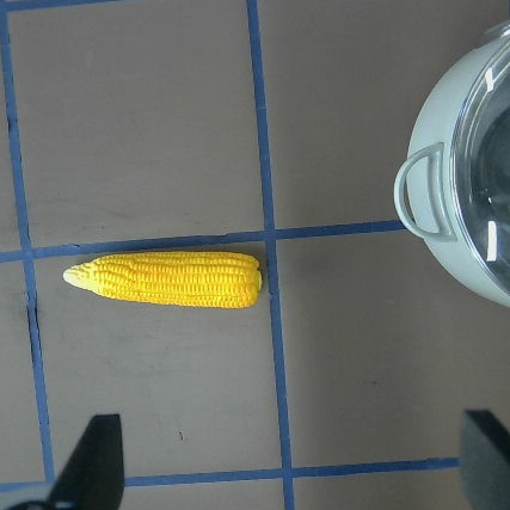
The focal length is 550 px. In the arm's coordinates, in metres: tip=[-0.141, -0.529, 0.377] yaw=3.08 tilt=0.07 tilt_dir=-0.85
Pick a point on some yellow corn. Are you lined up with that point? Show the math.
Yellow corn: at (185, 278)
Where the gripper would land: (276, 264)
Offset right in the picture ≈ -0.082 m
Offset up in the picture ≈ -0.007 m
Picture right, in the arm's axes = (cos(yaw), sin(yaw)) = (cos(3.08), sin(3.08)) = (-0.998, 0.062)
Picture up, in the arm's axes = (-sin(yaw), cos(yaw)) = (-0.062, -0.998)
Move = offset right × picture right + offset up × picture up = -0.082 × (-0.998, 0.062) + (-0.007) × (-0.062, -0.998) = (0.082, 0.002) m
Goal = tip + move = (-0.141, -0.529) + (0.082, 0.002) = (-0.059, -0.527) m
Length of the move = √(0.082² + 0.002²) = 0.082 m
Lined up (within 0.02 m)? 0.082 ≥ 0.02, so no
